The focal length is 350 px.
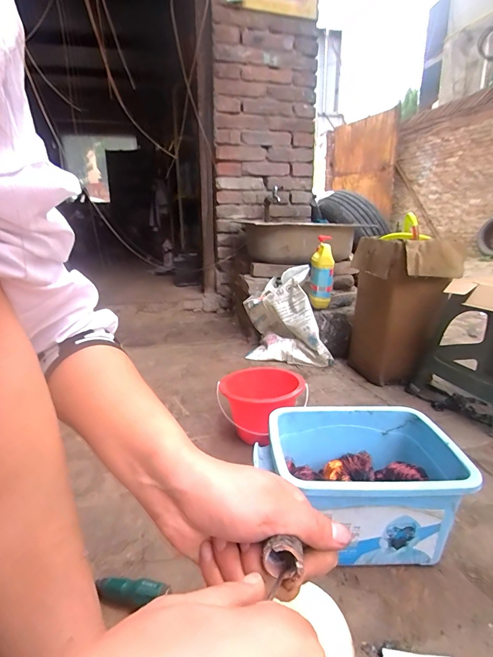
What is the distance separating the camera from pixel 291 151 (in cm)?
159.6

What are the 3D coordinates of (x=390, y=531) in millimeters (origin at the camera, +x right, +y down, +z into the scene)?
(192, 271, 460)

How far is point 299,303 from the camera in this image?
1.190 meters

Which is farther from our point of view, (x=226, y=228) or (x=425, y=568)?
(x=226, y=228)

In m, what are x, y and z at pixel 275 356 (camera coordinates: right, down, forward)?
(0.104, 0.098, 1.223)

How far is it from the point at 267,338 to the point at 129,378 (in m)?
0.993

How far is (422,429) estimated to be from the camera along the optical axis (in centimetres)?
56.0

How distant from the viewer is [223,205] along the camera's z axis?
1.607 meters

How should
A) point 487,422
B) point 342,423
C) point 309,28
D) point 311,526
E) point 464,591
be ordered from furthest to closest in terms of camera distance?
point 309,28 → point 487,422 → point 342,423 → point 464,591 → point 311,526

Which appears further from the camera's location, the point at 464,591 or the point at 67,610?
the point at 464,591

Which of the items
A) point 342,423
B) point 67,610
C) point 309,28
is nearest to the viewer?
point 67,610

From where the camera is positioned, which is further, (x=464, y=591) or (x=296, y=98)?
(x=296, y=98)

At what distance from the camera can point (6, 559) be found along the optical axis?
219 millimetres

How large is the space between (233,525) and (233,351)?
1.122 m

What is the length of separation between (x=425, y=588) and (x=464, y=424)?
48.0 centimetres

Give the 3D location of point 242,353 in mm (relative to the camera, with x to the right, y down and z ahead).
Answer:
(-15, 96, 1326)

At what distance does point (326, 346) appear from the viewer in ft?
3.865

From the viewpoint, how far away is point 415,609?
16.85 inches

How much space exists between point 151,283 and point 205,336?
122.2 centimetres

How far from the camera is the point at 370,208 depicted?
167.7cm

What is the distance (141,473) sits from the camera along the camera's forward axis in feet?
0.791

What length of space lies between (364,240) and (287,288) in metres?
0.301

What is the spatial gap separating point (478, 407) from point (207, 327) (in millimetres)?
1061
